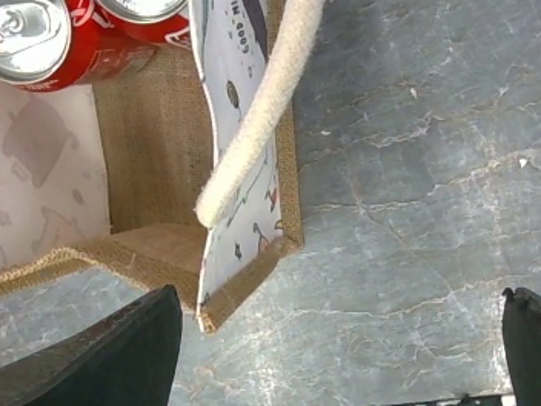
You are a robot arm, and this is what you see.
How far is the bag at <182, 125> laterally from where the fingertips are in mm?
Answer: left 103 mm
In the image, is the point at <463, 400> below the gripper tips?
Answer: yes
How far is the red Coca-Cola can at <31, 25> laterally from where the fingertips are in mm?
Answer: left 138 mm
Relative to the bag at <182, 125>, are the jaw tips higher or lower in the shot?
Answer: lower
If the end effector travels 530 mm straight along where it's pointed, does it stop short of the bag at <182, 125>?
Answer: no
